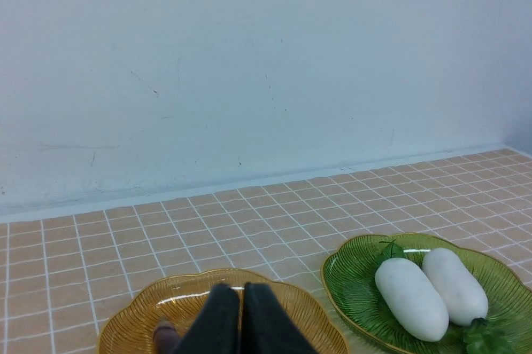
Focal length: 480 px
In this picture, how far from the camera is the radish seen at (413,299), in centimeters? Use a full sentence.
The distance from the camera to the radish seen at (413,299) is 54.7 centimeters.

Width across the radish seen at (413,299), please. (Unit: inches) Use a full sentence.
The physical width of the radish seen at (413,299) comes out to 2.3 inches.

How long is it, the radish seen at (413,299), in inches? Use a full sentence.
Judging from the image, the radish seen at (413,299) is about 4.4 inches long.

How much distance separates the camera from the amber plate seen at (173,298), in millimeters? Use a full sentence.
Looking through the camera, the amber plate seen at (173,298) is about 565 millimeters away.

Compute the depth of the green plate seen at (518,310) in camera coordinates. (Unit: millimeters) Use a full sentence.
The green plate seen at (518,310) appears at a camera distance of 595 millimeters.

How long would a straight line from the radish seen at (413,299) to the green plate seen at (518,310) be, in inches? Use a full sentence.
In the real scene, the radish seen at (413,299) and the green plate seen at (518,310) are separated by 6.2 inches, point to point.

